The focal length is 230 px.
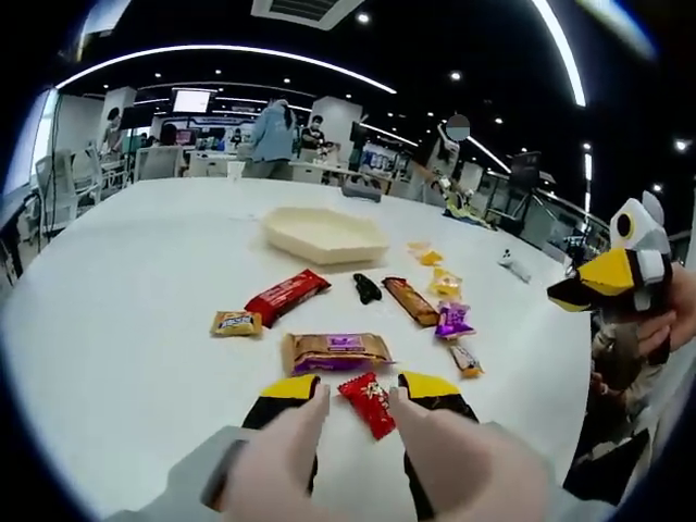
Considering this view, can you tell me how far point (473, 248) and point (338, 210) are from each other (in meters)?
0.424

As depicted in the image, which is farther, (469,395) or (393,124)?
(393,124)

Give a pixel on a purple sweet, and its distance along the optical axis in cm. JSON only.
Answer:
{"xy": [454, 319], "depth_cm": 22.5}

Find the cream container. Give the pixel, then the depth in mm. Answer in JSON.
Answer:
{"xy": [324, 234], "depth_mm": 408}

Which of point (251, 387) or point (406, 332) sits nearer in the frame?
point (251, 387)

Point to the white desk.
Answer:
(120, 294)

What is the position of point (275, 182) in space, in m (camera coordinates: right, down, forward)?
(-0.339, -0.364, 0.887)

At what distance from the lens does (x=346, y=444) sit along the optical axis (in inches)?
4.25

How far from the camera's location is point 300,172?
2.604 metres

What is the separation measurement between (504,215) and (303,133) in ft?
11.382

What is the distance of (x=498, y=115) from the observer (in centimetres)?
293.9

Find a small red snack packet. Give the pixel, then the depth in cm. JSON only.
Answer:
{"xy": [367, 399], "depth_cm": 13.1}

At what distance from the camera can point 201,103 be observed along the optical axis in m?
1.666

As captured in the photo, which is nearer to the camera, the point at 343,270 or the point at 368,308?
the point at 368,308

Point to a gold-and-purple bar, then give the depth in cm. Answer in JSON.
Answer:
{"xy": [335, 351], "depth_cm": 15.5}

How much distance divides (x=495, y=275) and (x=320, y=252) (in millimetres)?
412

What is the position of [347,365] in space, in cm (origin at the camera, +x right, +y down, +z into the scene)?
(-0.6, 7.1, 15.6)

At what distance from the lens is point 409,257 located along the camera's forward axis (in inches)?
16.71

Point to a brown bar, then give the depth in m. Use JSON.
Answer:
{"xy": [413, 301], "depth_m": 0.254}

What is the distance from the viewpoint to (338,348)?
0.159m

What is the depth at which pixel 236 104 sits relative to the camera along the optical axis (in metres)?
4.008

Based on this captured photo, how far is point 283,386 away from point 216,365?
0.270ft

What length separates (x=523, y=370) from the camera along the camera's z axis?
0.191 meters
